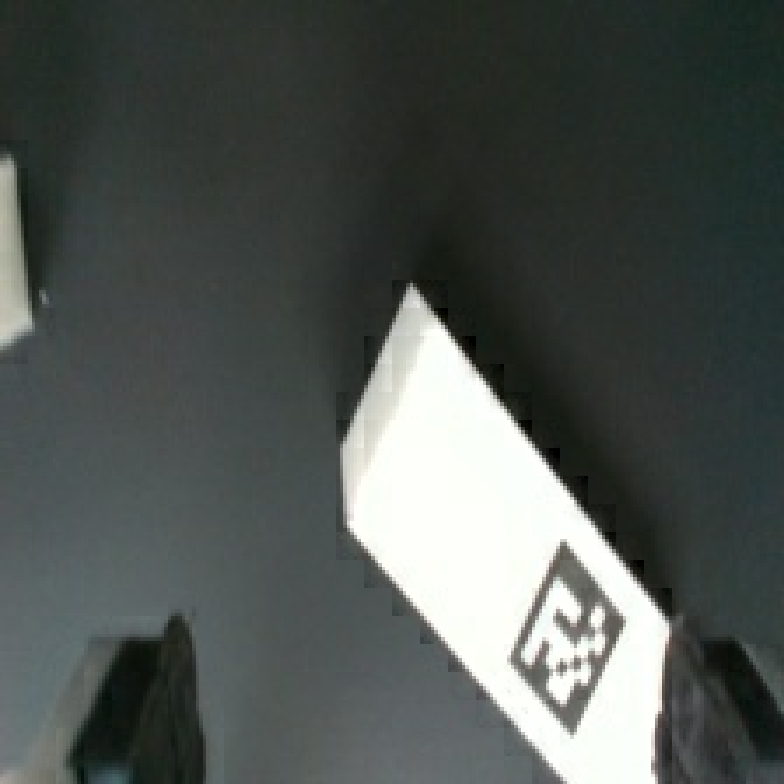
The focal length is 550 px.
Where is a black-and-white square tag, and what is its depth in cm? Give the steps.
Pixel: (568, 642)
Endpoints: (526, 619), (609, 657)
Size in the image = √((609 - 526)² + (657 - 619)²) = 91 px
Real size ≈ 2.0 cm
Distance = focal length × real size / size in the image = 550 × 2.0 / 91 = 12.1 cm
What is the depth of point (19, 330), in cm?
12.6
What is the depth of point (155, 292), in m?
0.132
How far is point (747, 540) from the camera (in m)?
0.162
